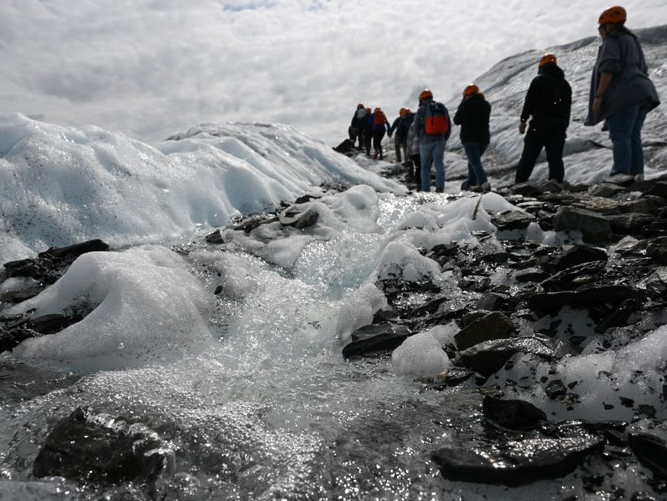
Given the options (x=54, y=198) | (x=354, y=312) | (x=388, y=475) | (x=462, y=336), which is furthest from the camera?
(x=54, y=198)

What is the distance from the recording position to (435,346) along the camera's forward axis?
2.63 metres

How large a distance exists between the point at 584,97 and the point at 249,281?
18.1 meters

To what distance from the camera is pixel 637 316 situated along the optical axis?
94.0 inches

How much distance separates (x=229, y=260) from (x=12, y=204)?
3440 mm

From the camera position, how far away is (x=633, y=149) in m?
6.68

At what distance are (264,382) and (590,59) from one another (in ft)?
79.8

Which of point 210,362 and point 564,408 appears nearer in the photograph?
point 564,408

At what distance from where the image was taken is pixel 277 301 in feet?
12.6

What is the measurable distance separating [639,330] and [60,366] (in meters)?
3.60

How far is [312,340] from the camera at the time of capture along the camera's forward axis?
3.15 meters

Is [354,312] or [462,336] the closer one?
[462,336]

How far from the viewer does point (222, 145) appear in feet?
32.5

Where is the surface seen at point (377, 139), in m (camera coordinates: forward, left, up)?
(19.87, -2.09, 5.31)

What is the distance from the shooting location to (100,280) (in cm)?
350

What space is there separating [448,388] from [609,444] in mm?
767

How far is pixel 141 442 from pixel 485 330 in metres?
2.05

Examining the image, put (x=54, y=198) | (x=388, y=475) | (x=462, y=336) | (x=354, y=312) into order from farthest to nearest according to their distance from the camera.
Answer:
(x=54, y=198)
(x=354, y=312)
(x=462, y=336)
(x=388, y=475)

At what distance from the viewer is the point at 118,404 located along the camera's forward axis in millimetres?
2236

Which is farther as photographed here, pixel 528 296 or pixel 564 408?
pixel 528 296

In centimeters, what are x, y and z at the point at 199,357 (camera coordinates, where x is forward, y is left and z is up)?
(295, 97, -78)

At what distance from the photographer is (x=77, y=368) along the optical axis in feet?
9.03

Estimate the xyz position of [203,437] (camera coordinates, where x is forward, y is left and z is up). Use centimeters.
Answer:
(197, 63, -90)
